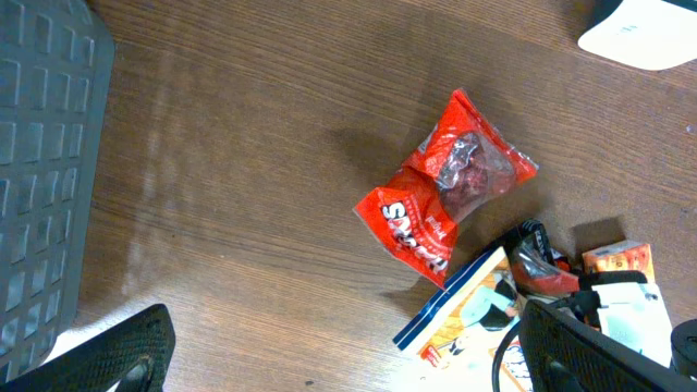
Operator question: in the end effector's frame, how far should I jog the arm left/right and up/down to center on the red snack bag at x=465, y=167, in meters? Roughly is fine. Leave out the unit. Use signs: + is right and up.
(0.10, -0.04)
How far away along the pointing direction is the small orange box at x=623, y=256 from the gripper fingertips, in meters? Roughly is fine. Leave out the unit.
0.20
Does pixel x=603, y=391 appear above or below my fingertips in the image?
Below
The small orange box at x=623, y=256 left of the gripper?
No
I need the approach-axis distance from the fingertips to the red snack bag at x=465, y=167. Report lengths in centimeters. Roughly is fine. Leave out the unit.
22
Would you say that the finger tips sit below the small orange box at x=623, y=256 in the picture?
Yes
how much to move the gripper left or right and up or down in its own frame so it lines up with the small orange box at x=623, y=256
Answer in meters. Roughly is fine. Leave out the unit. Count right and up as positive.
(0.26, -0.12)
